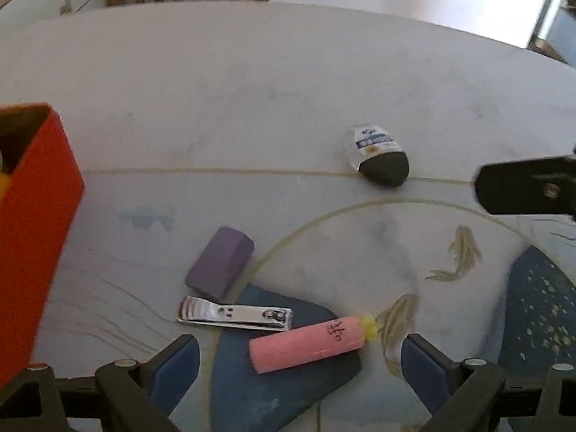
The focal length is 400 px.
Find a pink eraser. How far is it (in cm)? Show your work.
Pixel: (300, 346)
Endpoints: (250, 357), (363, 332)
Span in the image = sqrt((363 - 250)^2 + (357 - 332)^2) = 116 px
Real span ≈ 5.3 cm
Distance from the camera = focal length * real span / span in the image = 400 * 5.3 / 116 = 18.3 cm
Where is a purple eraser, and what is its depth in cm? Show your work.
Pixel: (220, 263)
Endpoints: (201, 293), (242, 232)
Span in the image = sqrt((242 - 201)^2 + (293 - 232)^2) = 73 px
Real span ≈ 3.8 cm
Distance from the camera = focal length * real span / span in the image = 400 * 3.8 / 73 = 20.8 cm
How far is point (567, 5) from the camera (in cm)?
200.4
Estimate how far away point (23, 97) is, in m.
0.294
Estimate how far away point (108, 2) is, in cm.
83.1
